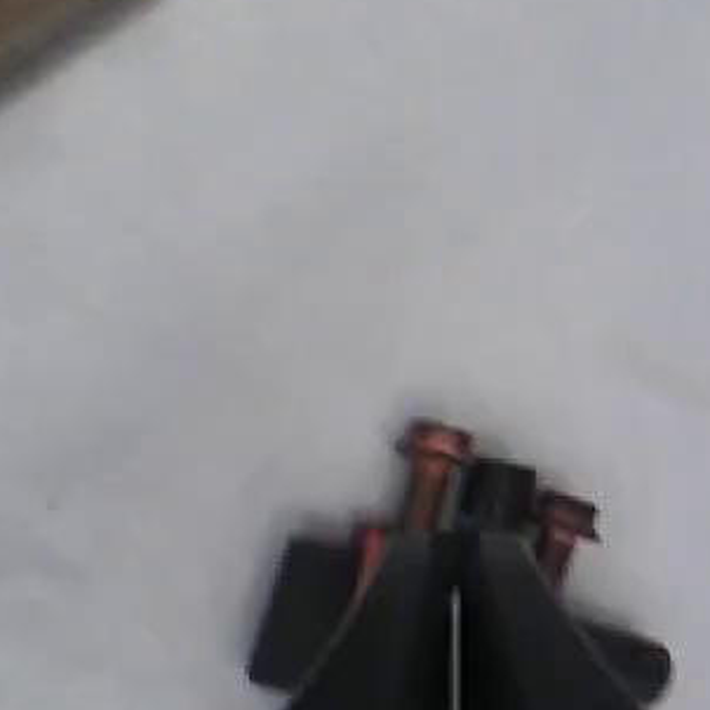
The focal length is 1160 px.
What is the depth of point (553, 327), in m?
0.304
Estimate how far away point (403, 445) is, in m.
0.275
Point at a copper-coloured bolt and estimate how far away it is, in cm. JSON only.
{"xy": [570, 523], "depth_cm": 28.9}
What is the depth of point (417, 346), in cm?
28.7
